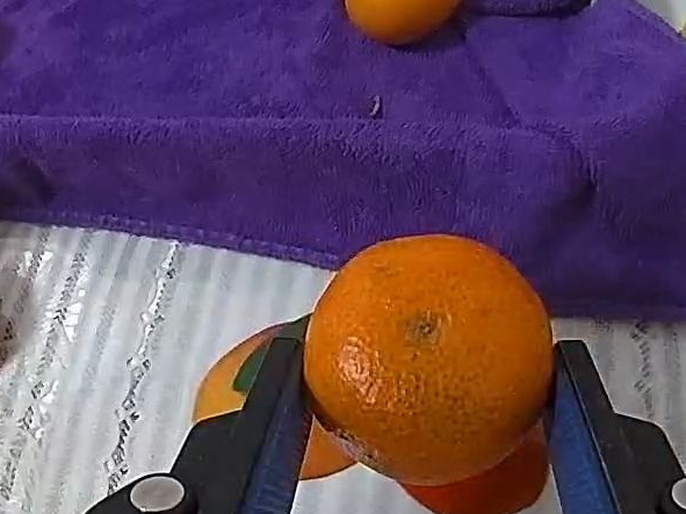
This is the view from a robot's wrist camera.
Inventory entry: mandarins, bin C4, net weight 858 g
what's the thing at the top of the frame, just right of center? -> It's an orange, round fruit, partly cut off by the frame.
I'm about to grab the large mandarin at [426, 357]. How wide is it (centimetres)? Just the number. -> 3.9
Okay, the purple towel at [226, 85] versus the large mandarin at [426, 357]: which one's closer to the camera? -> large mandarin
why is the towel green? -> It isn't, it's purple.
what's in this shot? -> A gripper holds an orange citrus fruit over a white patterned surface, with a purple towel and another orange fruit behind it.
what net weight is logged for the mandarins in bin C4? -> 858 g
